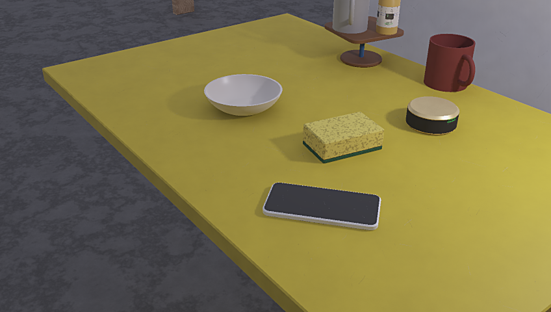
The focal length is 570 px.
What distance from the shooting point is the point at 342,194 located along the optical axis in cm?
78.1

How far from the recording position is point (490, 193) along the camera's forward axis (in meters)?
0.800

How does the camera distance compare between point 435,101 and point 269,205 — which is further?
point 435,101

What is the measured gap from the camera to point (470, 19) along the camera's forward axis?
1456 millimetres

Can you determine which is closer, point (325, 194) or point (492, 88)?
point (325, 194)

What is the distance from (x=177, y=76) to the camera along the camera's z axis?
1.155 metres

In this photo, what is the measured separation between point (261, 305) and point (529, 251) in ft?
3.601

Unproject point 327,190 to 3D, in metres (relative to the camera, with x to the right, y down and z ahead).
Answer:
(0.071, 0.047, 0.790)

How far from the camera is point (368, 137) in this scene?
879 millimetres

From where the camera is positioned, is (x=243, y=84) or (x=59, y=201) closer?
(x=243, y=84)

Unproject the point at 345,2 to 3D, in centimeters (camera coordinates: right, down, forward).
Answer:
(13.9, -30.5, 113.7)

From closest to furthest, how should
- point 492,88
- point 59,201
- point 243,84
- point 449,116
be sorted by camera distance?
point 449,116, point 243,84, point 492,88, point 59,201

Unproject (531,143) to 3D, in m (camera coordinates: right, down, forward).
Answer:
(0.412, -0.020, 0.923)

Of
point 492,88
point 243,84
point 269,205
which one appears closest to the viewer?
point 269,205

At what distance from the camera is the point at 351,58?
1221 millimetres

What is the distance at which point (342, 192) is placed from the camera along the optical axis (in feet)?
2.580

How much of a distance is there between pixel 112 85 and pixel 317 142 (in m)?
0.469

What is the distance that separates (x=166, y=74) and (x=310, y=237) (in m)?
0.586

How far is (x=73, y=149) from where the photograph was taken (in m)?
2.467

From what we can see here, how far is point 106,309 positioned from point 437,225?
1218mm

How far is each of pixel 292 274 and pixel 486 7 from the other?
3.391ft

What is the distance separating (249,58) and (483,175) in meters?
0.590

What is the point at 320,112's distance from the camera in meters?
1.018
